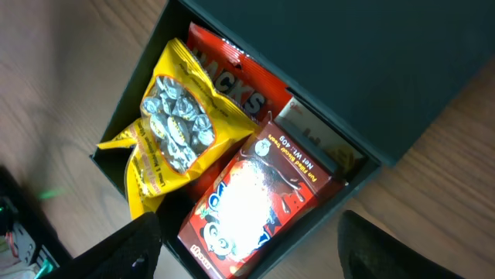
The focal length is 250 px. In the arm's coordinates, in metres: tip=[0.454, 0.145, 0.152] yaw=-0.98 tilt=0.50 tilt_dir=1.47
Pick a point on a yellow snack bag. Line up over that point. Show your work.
Yellow snack bag: pixel (193, 123)
Where the gripper would land: (293, 175)
Error right in the picture ≈ -0.089 m
Error up in the picture ≈ 0.033 m
Picture right, in the arm's axes = (cos(yaw), sin(yaw)) = (cos(-0.98), sin(-0.98)) = (0.557, -0.830)
Picture up, in the arm's axes = (-sin(yaw), cos(yaw)) = (0.830, 0.557)
Move = error right × picture right + error up × picture up = -0.089 × (0.557, -0.830) + 0.033 × (0.830, 0.557) = (-0.022, 0.092) m
Goal = tip + move = (0.454, 0.145) + (-0.022, 0.092) = (0.432, 0.237) m
Length of the move = √((-0.022)² + 0.092²) = 0.095 m
Lined up before the move (within 0.02 m)? 0.095 ≥ 0.02, so no
